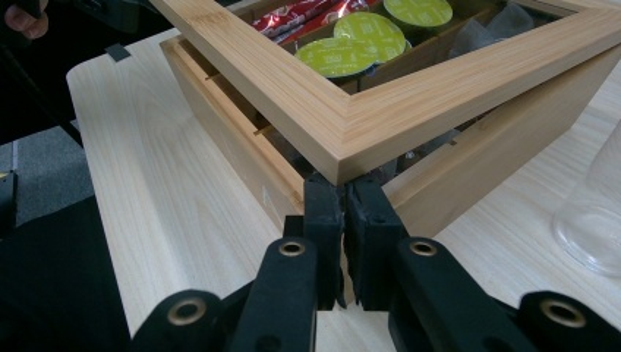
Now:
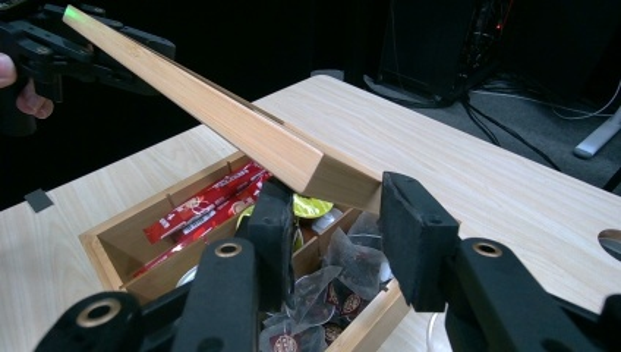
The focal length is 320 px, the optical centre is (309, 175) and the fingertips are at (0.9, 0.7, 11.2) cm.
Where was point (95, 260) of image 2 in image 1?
[178, 60]
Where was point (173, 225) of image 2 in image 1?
[260, 30]
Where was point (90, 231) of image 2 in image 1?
[169, 40]
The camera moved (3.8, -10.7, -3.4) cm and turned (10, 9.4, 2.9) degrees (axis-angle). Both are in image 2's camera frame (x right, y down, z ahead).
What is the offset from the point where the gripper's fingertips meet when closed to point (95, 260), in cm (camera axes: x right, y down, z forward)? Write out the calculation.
Match in image 1: (178, 60)
Lens distortion: small
Without the rotation = (178, 60) rotated by (-10, -9.4, -2.9) degrees = (115, 121)
Shift in y = 121 - 260 = -139 px
Pixels from centre = 121 - 175 = -54 px
Depth = (focal length * move down - pixels from centre * move ahead) / shift = (320 * (-10.7) - (-54) * (-3.4)) / (-139) = (-3424 - 183.6) / (-139) = -3607.6 / (-139) = 26.0 cm
Right of the camera ~ -17.6 cm
Down from the camera ~ 7.0 cm
From the fingertips = (right, down, depth) - fingertips = (-17.6, 7.0, 26.0) - (0.9, 0.7, 11.2) = (-18.5, 6.3, 14.8) cm
Between the fingers? no
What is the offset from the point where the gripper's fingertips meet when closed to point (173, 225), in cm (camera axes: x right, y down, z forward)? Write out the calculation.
Match in image 1: (260, 30)
Lens distortion: small
Without the rotation = (260, 30) rotated by (-10, -9.4, -2.9) degrees = (203, 93)
Shift in y = 93 - 225 = -132 px
Pixels from centre = 93 - 175 = -82 px
Depth = (focal length * move down - pixels from centre * move ahead) / shift = (320 * (-10.7) - (-82) * (-3.4)) / (-132) = (-3424 - 278.8) / (-132) = -3702.8 / (-132) = 28.1 cm
Right of the camera = (x - centre x) * depth / focal length = (173 - 309) * 28.1 / 320 = -11.9 cm
Down from the camera = (y - centre y) * depth / focal length = (225 - 175) * 28.1 / 320 = 4.4 cm
From the fingertips = (right, down, depth) - fingertips = (-11.9, 4.4, 28.1) - (0.9, 0.7, 11.2) = (-12.8, 3.7, 16.9) cm
Between the fingers? no
